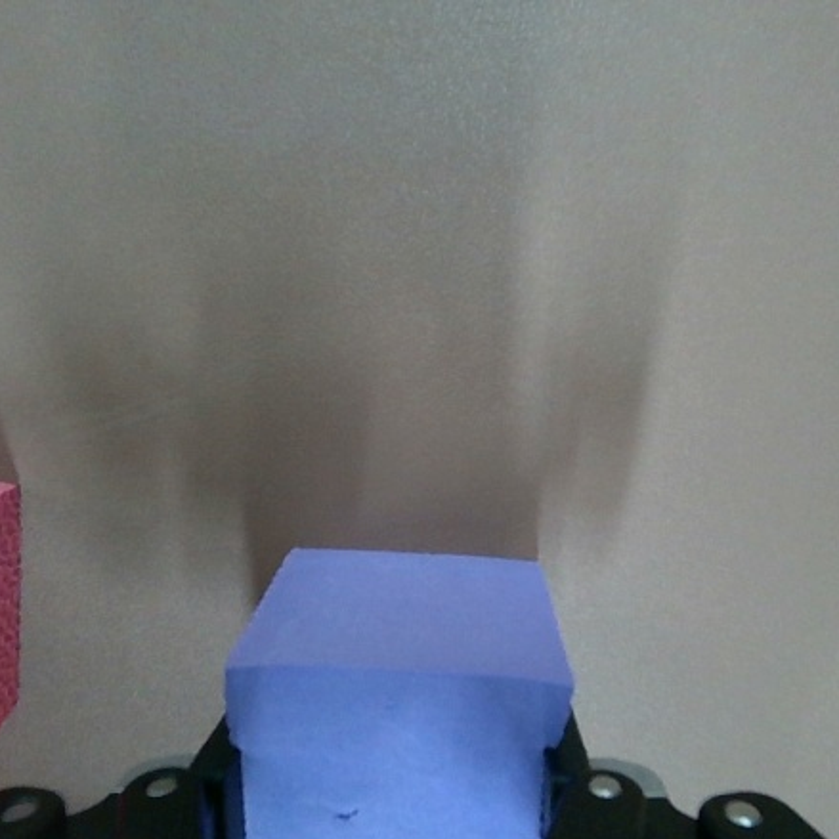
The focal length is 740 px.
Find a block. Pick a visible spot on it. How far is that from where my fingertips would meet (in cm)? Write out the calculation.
Where the fingertips would meet: at (403, 746), depth: about 16.4 cm
Block: at (398, 683), depth: about 12.1 cm
Ahead = object depth - fingertip depth = 12.1 - 16.4 = -4.3 cm
Right of the fingertips: about 0.2 cm
Down from the fingertips: about -2.7 cm
Total distance = sqrt(ahead^2 + right^2 + down^2) = sqrt((-4.3)^2 + 0.2^2 + (-2.7)^2) = 5.1 cm
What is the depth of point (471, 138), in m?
0.15
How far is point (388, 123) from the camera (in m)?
0.15
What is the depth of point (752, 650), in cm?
19.0
